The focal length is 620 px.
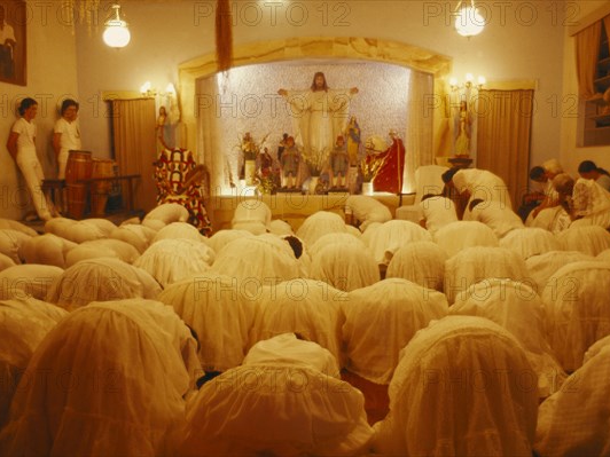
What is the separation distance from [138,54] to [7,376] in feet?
32.8

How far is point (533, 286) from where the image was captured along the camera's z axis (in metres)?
4.71

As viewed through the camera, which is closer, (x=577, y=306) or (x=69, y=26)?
(x=577, y=306)

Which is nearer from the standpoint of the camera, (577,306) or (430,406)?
(430,406)

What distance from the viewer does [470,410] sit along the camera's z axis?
2.49 meters

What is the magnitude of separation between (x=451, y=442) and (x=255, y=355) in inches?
37.1

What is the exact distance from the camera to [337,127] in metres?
12.8

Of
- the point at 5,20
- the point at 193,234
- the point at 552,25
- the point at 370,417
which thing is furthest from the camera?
the point at 552,25

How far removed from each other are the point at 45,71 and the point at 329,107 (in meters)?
5.38

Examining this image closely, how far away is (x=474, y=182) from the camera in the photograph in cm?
903

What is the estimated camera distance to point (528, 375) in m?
2.53

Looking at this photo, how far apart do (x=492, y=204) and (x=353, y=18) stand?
18.0ft

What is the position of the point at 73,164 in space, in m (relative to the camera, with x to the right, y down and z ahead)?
(-3.48, -0.97, 9.36)

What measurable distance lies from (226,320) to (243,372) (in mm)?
1590

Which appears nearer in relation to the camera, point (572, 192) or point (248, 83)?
point (572, 192)

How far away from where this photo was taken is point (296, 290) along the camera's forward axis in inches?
168

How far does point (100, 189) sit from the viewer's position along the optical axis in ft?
32.4

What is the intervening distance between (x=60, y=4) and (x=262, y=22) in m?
3.59

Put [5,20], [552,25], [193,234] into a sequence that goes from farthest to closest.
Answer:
[552,25]
[5,20]
[193,234]

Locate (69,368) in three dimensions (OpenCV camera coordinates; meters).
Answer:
(-0.98, 0.58, 2.57)

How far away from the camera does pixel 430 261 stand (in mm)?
5361

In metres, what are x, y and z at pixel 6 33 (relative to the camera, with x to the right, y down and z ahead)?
(-4.41, -2.88, 9.18)

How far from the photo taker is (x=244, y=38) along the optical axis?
38.4 feet
